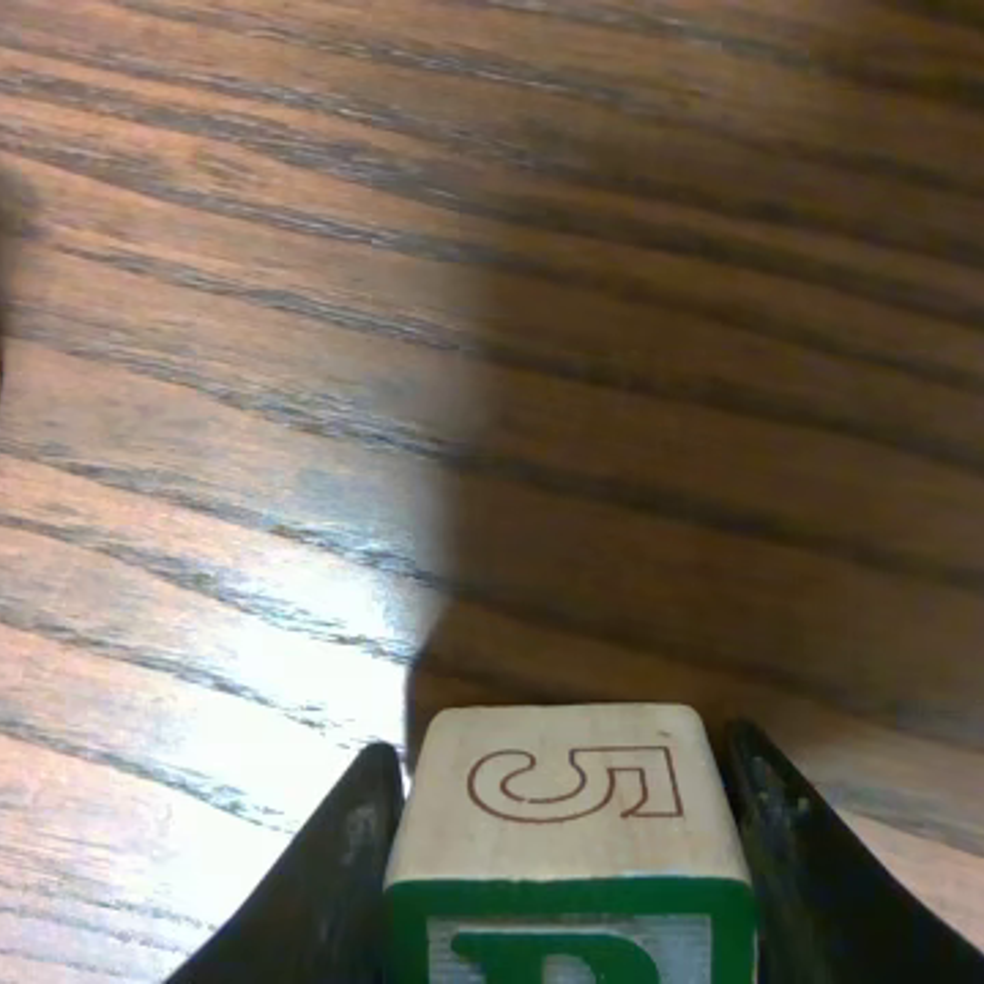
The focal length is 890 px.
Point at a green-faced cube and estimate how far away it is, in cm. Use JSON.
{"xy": [567, 870], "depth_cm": 7.3}
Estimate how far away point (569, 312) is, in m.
0.090
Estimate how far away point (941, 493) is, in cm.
9.1
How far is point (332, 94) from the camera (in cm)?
8.8
